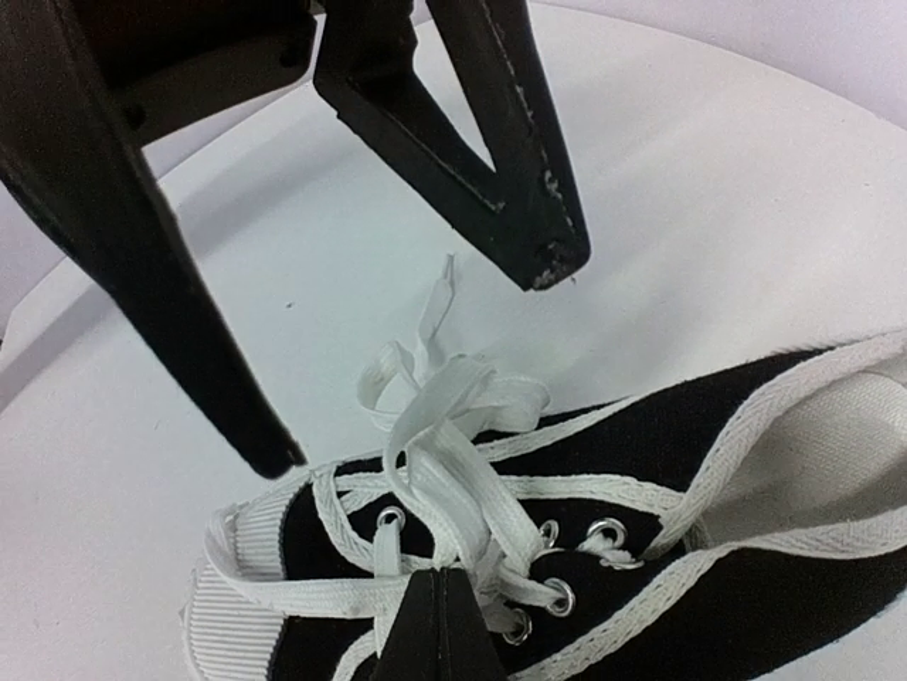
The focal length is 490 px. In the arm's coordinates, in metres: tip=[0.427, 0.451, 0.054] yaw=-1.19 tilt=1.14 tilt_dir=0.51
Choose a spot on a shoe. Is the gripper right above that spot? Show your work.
Shoe: pixel (600, 582)
Going straight down, the gripper lands at: (493, 613)
Error right in the picture ~ 0.033 m
Error up in the picture ~ -0.004 m
Picture right, in the arm's axes = (cos(yaw), sin(yaw)) = (cos(-1.19), sin(-1.19)) = (0.372, -0.928)
Picture up, in the arm's axes = (-sin(yaw), cos(yaw)) = (0.928, 0.372)
Move = error right * picture right + error up * picture up = 0.033 * (0.372, -0.928) + (-0.004) * (0.928, 0.372) = (0.009, -0.032) m
Goal = tip + move = (0.427, 0.451) + (0.009, -0.032) = (0.436, 0.419) m
Length of the move = sqrt(0.009**2 + (-0.032)**2) = 0.033 m
Lined up (within 0.02 m)? 0.033 >= 0.02, so no
